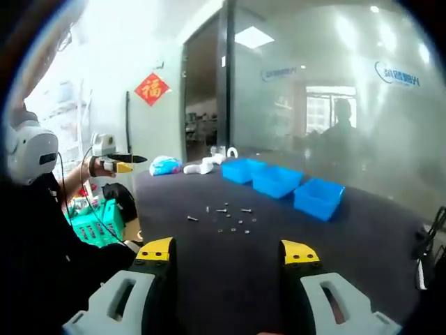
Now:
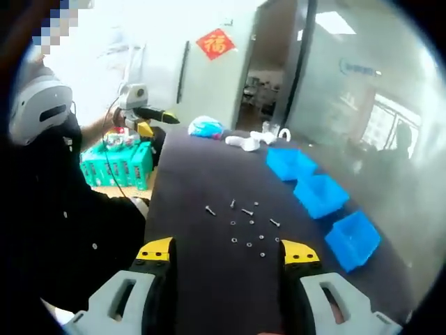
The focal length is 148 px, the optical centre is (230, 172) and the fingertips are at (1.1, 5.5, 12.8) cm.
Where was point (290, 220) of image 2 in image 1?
[258, 206]
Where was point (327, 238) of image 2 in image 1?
[295, 204]
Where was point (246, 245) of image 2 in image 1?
[231, 230]
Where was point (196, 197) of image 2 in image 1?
[177, 214]
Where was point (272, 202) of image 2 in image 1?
[238, 200]
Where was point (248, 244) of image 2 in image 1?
[232, 229]
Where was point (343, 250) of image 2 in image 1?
[313, 205]
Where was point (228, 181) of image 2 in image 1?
[198, 197]
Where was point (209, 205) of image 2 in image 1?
[190, 215]
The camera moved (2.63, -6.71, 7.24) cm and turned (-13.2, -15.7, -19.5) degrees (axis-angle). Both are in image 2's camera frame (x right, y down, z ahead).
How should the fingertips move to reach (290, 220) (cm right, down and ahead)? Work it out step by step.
Match in image 1: (258, 206)
Lens distortion: too large to triangulate
Estimated depth ≈ 30.6 cm
Right of the camera ≈ 13.6 cm
Down from the camera ≈ 11.0 cm
Offset = (right, down, depth) − fingertips = (13.6, 11.0, 30.6) − (1.1, 5.5, 12.8) = (12.5, 5.5, 17.8) cm
Between the fingers? no
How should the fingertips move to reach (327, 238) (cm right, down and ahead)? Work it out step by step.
Match in image 1: (295, 204)
Lens distortion: too large to triangulate
Estimated depth ≈ 26.0 cm
Right of the camera ≈ 22.0 cm
Down from the camera ≈ 15.1 cm
Offset = (right, down, depth) − fingertips = (22.0, 15.1, 26.0) − (1.1, 5.5, 12.8) = (20.9, 9.6, 13.2) cm
Between the fingers? no
